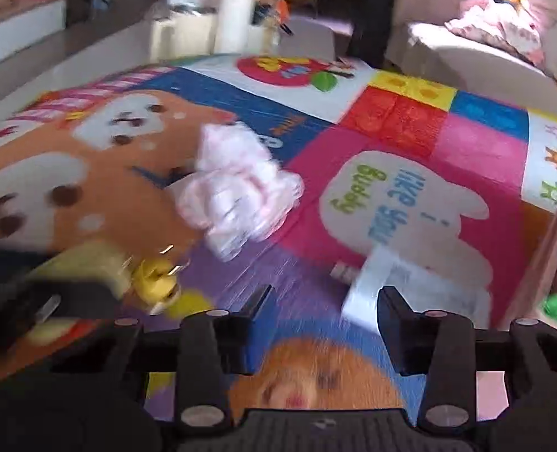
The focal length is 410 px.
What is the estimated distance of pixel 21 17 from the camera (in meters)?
1.762

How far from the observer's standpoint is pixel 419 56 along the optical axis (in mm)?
1475

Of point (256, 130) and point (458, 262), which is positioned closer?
point (458, 262)

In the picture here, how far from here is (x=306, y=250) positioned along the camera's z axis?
24.6 centimetres

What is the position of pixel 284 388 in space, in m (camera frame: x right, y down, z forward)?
(0.001, 0.071, 0.173)

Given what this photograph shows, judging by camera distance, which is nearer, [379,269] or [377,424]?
[377,424]

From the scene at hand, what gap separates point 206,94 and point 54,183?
0.640 feet

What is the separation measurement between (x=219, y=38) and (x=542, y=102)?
3.205ft

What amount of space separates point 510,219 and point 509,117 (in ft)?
0.611

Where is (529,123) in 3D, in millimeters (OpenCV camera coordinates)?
(299, -121, 421)

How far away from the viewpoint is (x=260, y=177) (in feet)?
0.736

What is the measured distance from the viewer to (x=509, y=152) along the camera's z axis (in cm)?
38.2

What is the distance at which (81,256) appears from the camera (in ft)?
0.532

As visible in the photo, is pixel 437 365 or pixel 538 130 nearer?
pixel 437 365

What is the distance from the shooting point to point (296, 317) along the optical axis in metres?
0.205

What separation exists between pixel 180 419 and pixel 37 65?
2.253 meters

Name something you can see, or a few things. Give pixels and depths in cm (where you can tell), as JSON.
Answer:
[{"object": "white flat pack", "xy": [408, 283]}, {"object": "toy", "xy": [154, 282], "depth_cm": 18.8}]

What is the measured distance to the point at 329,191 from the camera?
0.302 m
